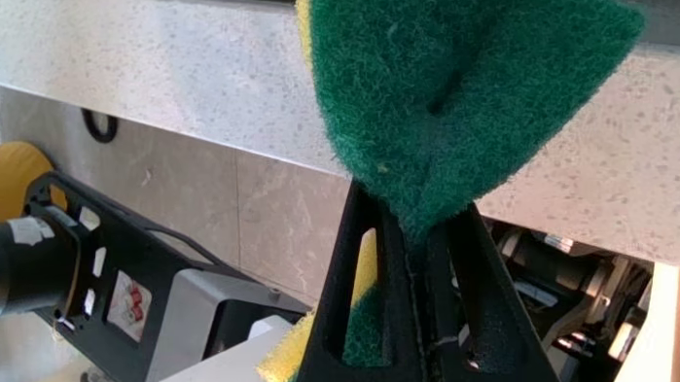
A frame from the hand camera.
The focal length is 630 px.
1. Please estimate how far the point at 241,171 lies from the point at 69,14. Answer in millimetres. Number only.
1222
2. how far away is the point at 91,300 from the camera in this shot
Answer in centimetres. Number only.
60.4
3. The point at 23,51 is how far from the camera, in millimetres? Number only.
577
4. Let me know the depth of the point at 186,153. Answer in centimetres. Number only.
186.1
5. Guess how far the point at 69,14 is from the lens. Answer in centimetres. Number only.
52.1
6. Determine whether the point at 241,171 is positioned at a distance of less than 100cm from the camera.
nope
